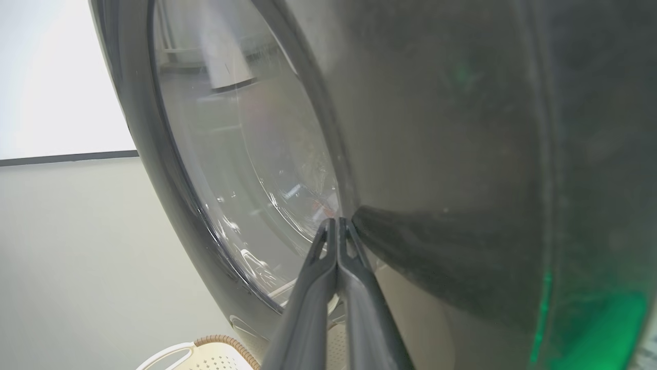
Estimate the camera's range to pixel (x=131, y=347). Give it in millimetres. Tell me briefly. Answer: From where the picture was taken, pixel (x=131, y=347) is about 529 millimetres away.
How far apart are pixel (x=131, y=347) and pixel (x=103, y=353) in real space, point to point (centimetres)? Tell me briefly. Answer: Pixel (x=131, y=347) and pixel (x=103, y=353) sit about 4.9 centimetres from each other.
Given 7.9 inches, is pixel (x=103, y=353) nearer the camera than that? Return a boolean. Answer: false
